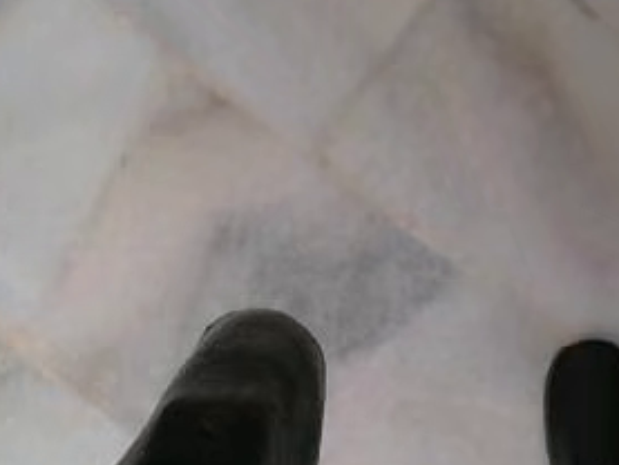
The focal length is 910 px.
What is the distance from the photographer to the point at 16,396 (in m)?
0.728

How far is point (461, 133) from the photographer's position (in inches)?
25.76

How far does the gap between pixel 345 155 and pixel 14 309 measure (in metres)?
0.282

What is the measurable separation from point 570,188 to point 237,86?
256 millimetres

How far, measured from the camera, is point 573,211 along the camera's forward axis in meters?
0.630

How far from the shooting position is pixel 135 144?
28.15 inches

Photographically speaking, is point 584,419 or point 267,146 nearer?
point 584,419

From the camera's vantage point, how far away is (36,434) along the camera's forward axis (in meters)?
0.721

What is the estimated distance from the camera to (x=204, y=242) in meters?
0.696

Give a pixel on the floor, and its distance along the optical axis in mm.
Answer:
(392,63), 671 mm

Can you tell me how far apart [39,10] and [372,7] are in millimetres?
257

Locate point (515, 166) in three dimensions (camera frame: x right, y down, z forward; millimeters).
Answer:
(147, -47, 643)

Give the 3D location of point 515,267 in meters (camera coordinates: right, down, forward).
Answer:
(0.146, 0.024, 0.637)

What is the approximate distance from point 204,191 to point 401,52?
6.97 inches

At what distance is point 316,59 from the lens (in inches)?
26.95

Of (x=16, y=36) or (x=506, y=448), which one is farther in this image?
(x=16, y=36)

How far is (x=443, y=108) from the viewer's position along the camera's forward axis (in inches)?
25.94

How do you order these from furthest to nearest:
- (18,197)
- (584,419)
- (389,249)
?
1. (18,197)
2. (389,249)
3. (584,419)
